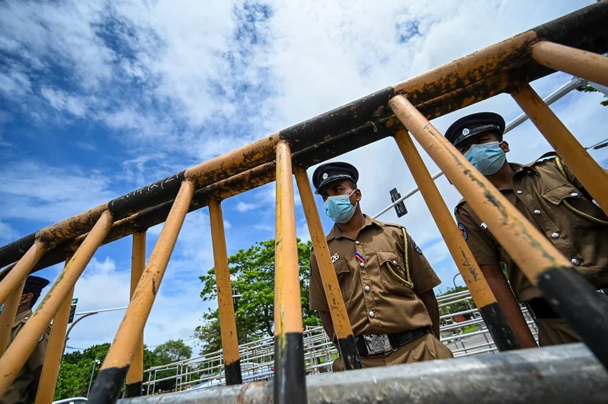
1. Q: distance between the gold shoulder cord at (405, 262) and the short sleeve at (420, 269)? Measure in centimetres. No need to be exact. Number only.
8
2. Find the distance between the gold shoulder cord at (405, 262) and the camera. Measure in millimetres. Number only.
1441
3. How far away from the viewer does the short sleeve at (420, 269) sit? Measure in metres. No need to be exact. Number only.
1.46
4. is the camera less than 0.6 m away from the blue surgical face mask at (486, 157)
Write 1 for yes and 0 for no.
0
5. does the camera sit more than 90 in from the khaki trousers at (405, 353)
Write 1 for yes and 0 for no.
0
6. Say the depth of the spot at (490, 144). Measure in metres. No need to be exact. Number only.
1.32
